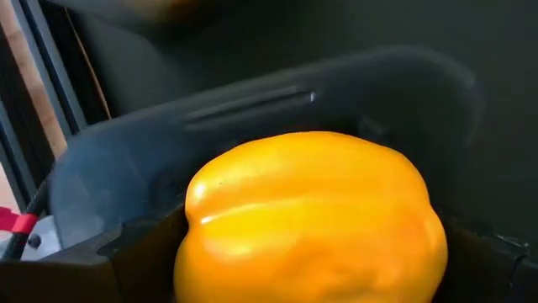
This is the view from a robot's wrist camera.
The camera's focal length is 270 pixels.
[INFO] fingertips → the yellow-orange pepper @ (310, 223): 4 centimeters
